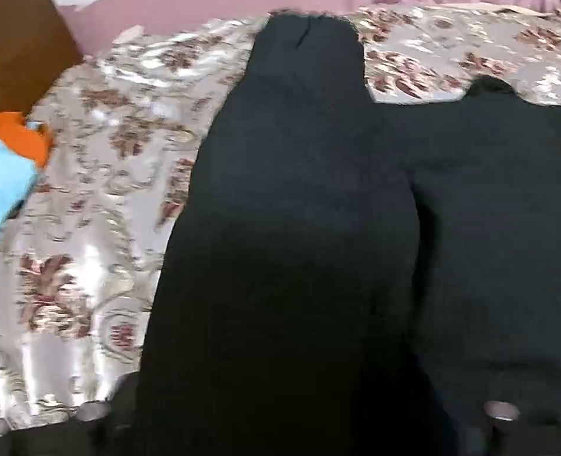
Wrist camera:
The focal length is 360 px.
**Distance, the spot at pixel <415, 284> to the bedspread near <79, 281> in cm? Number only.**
39.3

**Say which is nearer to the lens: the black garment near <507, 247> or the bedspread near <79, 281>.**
black garment

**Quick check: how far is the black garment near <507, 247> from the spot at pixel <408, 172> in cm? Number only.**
4.9

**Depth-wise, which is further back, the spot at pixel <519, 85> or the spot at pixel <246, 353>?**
spot at pixel <519, 85>

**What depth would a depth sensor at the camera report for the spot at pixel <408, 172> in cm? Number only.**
13.6

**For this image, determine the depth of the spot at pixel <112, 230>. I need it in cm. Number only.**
44.1

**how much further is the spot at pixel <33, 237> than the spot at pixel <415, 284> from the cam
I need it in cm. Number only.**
32.4

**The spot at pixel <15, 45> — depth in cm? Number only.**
75.3

